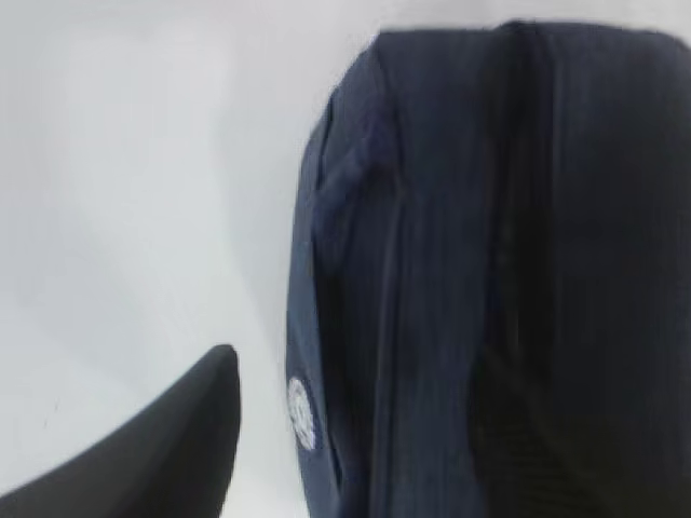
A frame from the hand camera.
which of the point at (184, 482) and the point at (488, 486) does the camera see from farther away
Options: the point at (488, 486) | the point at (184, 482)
the point at (488, 486)
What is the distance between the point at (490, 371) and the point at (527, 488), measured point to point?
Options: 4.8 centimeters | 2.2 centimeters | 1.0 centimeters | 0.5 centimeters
2.2 centimeters
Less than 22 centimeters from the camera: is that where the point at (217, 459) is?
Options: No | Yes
Yes
